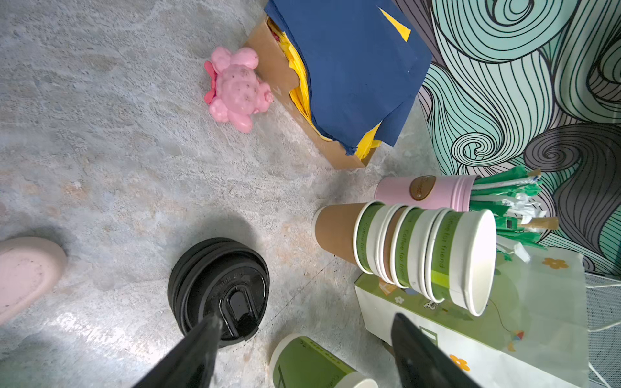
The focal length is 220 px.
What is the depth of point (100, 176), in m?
0.18
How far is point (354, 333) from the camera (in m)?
0.41
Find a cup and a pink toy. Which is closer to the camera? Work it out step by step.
Cup: at (302, 365), depth ≈ 24.2 cm
Pink toy: at (240, 96), depth ≈ 20.9 cm
Compare the depths: 20.9 < 24.2
Answer: pink toy
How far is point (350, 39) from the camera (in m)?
0.29
